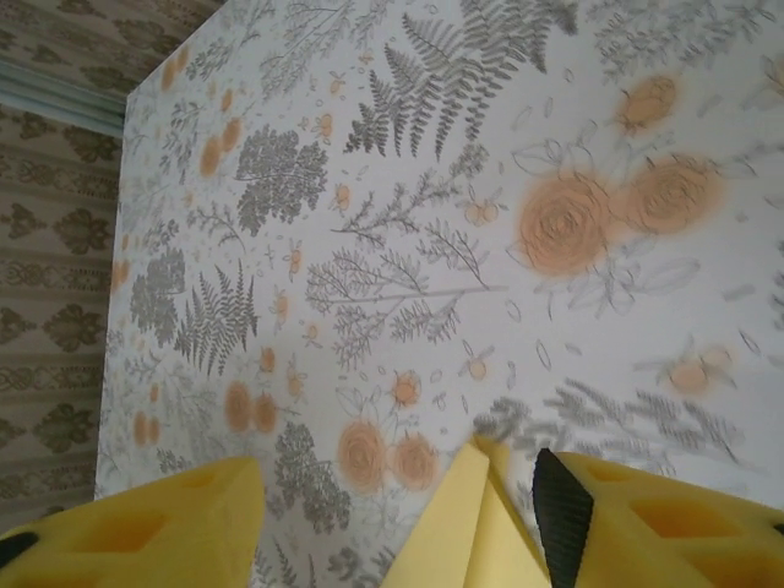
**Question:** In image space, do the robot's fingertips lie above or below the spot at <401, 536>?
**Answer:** The robot's fingertips appear above the spot at <401, 536> in the image.

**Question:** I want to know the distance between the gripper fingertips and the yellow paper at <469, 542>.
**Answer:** 14.2 centimeters away.

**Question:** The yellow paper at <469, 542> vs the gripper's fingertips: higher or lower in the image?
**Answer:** In the image, the yellow paper at <469, 542> appears lower than the gripper's fingertips.

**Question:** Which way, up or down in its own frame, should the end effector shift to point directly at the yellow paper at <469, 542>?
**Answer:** It's down.

